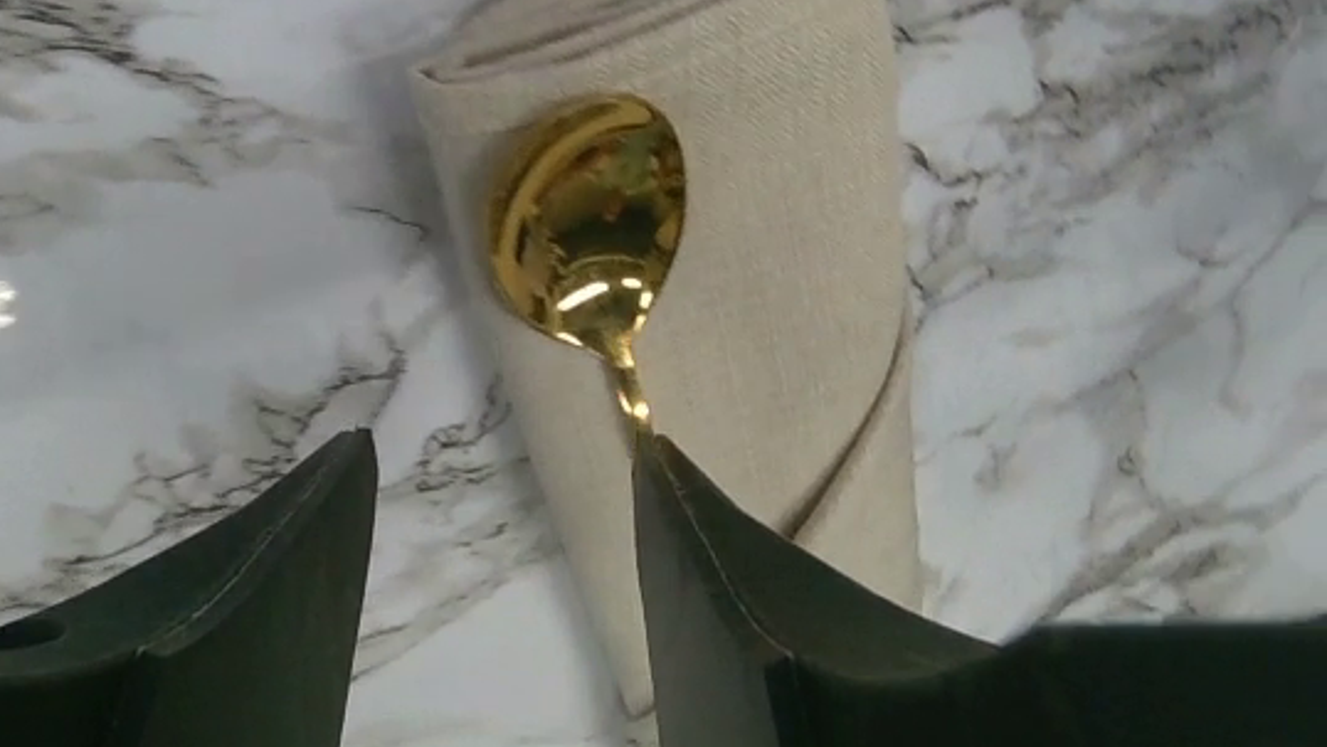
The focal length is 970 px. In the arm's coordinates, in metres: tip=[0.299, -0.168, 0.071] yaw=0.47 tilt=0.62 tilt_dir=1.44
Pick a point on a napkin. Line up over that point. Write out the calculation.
Napkin: pixel (743, 23)
Going straight down, the gripper lands at: (411, 331)
Offset right in the image ≈ 0.054 m
Offset up in the image ≈ 0.060 m
Image right, in the arm's axes = (cos(yaw), sin(yaw)) = (cos(0.47), sin(0.47)) = (0.892, 0.453)
Image up, in the arm's axes = (-sin(yaw), cos(yaw)) = (-0.453, 0.892)
Move = offset right × image right + offset up × image up = 0.054 × (0.892, 0.453) + 0.060 × (-0.453, 0.892) = (0.021, 0.078) m
Goal = tip + move = (0.299, -0.168) + (0.021, 0.078) = (0.320, -0.090) m
Length of the move = √(0.021² + 0.078²) = 0.081 m
Lined up before moving (within 0.02 m)? 0.081 ≥ 0.02, so no
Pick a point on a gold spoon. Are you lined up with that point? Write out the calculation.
Gold spoon: pixel (590, 198)
Going straight down, the gripper lands at: (411, 331)
Offset right in the image ≈ 0.024 m
Offset up in the image ≈ 0.032 m
Image right, in the arm's axes = (cos(yaw), sin(yaw)) = (cos(0.47), sin(0.47)) = (0.892, 0.453)
Image up, in the arm's axes = (-sin(yaw), cos(yaw)) = (-0.453, 0.892)
Move = offset right × image right + offset up × image up = 0.024 × (0.892, 0.453) + 0.032 × (-0.453, 0.892) = (0.007, 0.039) m
Goal = tip + move = (0.299, -0.168) + (0.007, 0.039) = (0.306, -0.129) m
Length of the move = √(0.007² + 0.039²) = 0.040 m
Lined up (within 0.02 m)? 0.040 ≥ 0.02, so no
